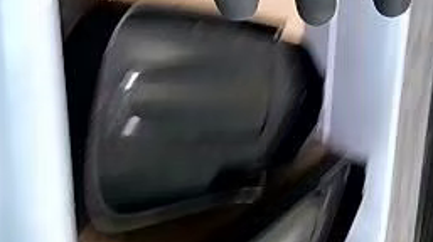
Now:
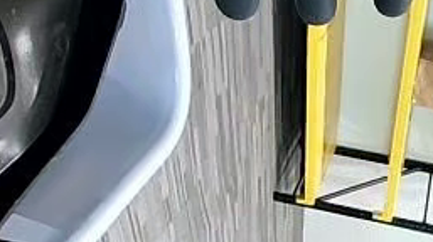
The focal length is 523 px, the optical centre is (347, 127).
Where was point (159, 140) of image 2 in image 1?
out of view
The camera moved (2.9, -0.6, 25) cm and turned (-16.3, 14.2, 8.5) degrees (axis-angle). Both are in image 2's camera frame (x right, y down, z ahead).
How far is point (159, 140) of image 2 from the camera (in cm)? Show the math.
Same point in image 1: out of view, so can't triangulate
Depth by eye ≈ 35.5 cm
